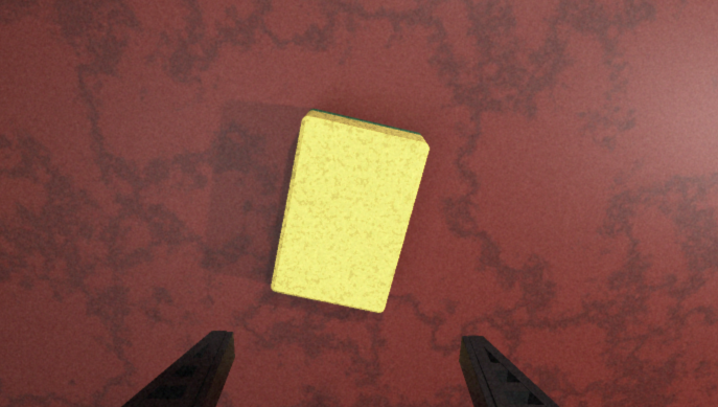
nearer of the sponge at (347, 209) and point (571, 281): The sponge at (347, 209)
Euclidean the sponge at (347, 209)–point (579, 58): 130 mm
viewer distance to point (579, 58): 218 mm
